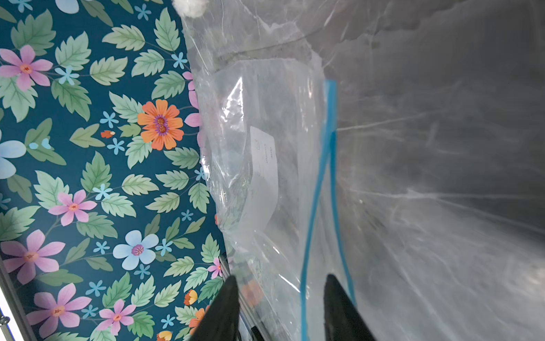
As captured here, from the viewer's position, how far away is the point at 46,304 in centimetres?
50.0

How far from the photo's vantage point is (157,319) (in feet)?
2.049

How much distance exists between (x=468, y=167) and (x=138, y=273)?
668 millimetres

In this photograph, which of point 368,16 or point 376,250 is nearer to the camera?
point 368,16

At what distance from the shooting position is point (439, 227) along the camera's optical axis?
0.363ft

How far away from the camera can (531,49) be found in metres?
0.069

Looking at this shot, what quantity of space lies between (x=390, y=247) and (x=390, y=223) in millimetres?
15

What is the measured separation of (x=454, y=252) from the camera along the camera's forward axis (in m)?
0.107

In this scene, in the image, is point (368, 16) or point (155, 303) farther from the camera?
point (155, 303)

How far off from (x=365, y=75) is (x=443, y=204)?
0.070 meters

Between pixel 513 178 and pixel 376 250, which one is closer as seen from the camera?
pixel 513 178

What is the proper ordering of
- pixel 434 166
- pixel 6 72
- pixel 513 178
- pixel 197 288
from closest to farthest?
pixel 513 178 → pixel 434 166 → pixel 6 72 → pixel 197 288

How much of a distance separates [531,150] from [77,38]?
61.5cm

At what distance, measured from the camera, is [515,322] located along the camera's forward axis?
0.095 meters

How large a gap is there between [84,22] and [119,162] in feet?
0.844

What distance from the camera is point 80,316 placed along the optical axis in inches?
21.12

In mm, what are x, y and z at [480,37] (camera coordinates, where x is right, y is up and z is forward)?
(74, 44, 78)

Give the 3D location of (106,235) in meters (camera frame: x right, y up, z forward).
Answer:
(-0.367, -0.132, 0.525)

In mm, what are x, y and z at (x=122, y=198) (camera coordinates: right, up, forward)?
(-333, -56, 522)

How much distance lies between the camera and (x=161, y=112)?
519 mm

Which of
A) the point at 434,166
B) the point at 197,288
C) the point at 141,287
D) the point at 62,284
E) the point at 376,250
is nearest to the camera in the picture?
the point at 434,166

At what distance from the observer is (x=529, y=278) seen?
87 mm
